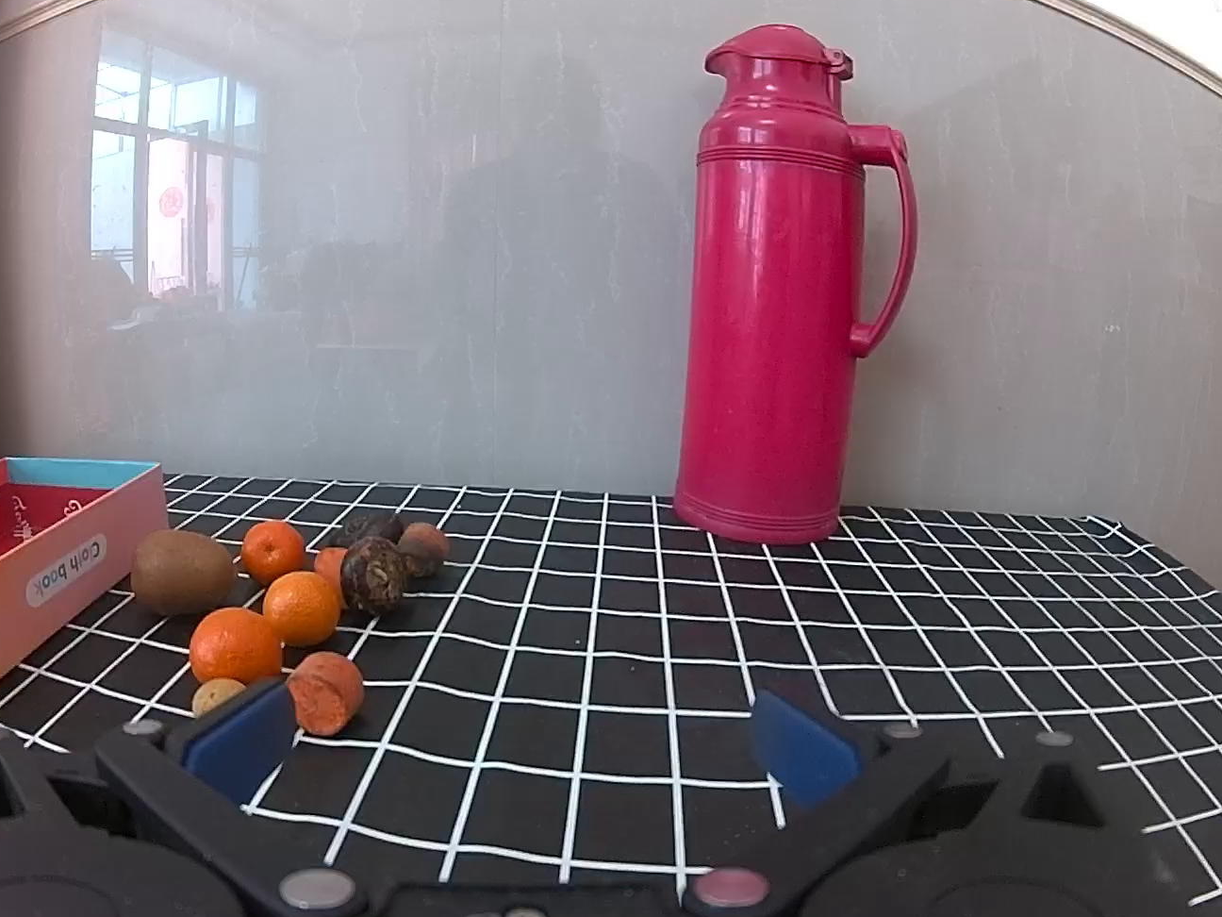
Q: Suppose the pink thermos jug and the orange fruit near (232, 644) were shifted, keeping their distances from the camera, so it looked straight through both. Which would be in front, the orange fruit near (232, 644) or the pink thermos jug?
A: the orange fruit
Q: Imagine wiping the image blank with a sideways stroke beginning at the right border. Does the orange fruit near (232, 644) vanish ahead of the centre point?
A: no
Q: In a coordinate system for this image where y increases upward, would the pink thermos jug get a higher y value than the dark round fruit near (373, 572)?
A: yes
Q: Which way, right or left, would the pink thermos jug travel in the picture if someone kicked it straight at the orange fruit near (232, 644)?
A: left
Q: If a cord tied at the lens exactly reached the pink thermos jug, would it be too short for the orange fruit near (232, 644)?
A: no
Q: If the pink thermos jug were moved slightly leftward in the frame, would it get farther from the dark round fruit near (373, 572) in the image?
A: no
